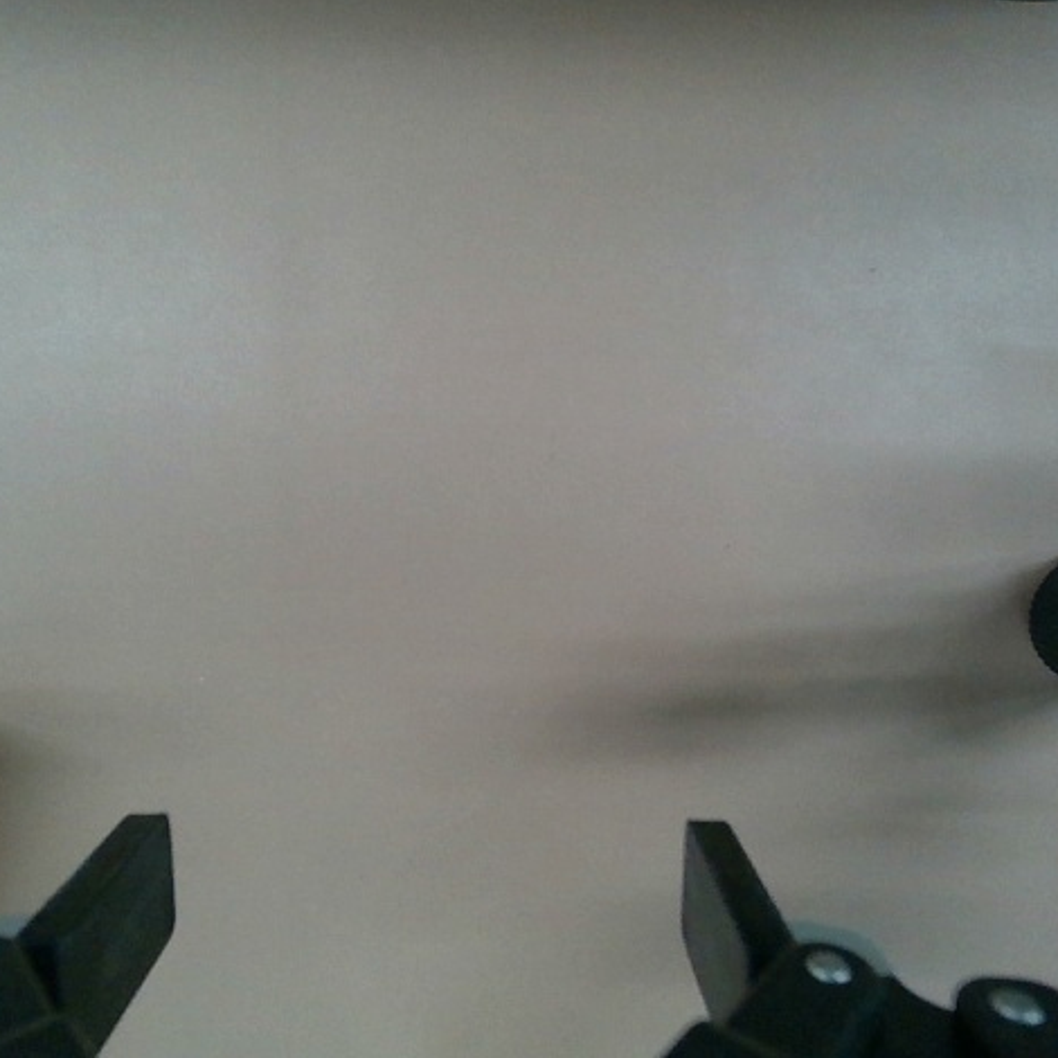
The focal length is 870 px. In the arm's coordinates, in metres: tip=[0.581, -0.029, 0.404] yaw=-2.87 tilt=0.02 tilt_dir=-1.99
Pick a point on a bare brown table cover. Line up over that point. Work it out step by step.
Bare brown table cover: pixel (444, 383)
Going straight down, the gripper lands at: (462, 552)
Error right in the image ≈ -0.009 m
Error up in the image ≈ 0.109 m
Image right, in the arm's axes = (cos(yaw), sin(yaw)) = (cos(-2.87), sin(-2.87)) = (-0.963, -0.268)
Image up, in the arm's axes = (-sin(yaw), cos(yaw)) = (0.268, -0.963)
Move = error right × image right + error up × image up = -0.009 × (-0.963, -0.268) + 0.109 × (0.268, -0.963) = (0.038, -0.103) m
Goal = tip + move = (0.581, -0.029) + (0.038, -0.103) = (0.619, -0.132) m
Distance to move = √(0.038² + (-0.103)²) = 0.110 m
Lined up before moving (within 0.02 m)? 0.110 ≥ 0.02, so no
